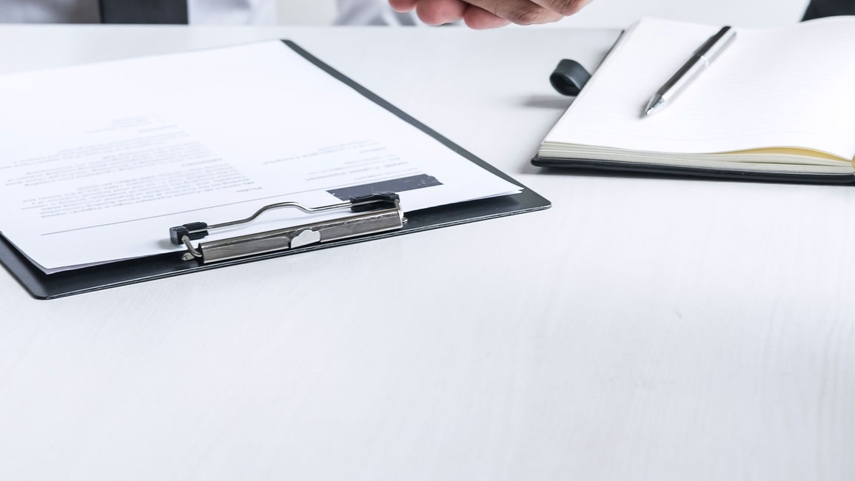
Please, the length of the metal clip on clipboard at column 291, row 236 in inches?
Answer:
3.6
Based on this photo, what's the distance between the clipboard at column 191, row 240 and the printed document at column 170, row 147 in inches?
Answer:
4.4
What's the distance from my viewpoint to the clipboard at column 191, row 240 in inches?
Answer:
33.0
